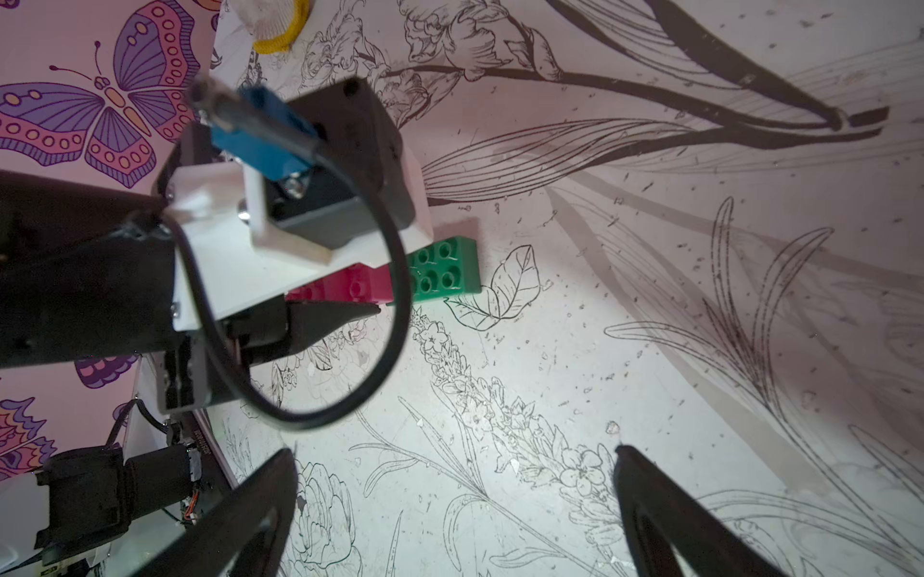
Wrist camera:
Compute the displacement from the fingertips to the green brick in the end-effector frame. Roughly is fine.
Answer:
1 cm left; 1 cm up; 11 cm forward
